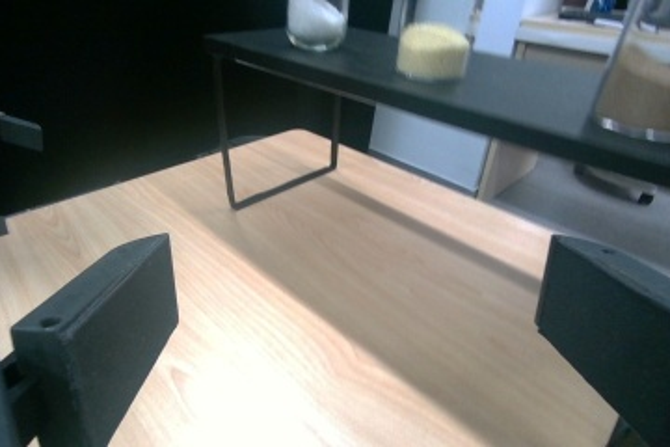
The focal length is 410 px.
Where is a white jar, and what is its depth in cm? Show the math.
Location: (317, 21)
Endpoints: (287, 26), (347, 26)
Size in the image = 347 - 287 = 60 px
Real size: about 6.1 cm
Distance from the camera = focal length * real size / size in the image = 410 * 6.1 / 60 = 41.7 cm
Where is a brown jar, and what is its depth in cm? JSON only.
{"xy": [661, 88], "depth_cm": 22.2}
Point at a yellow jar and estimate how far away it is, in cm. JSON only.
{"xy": [432, 49], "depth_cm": 30.4}
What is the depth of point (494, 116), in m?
0.256
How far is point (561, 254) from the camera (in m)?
0.089
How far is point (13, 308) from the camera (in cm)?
41.5
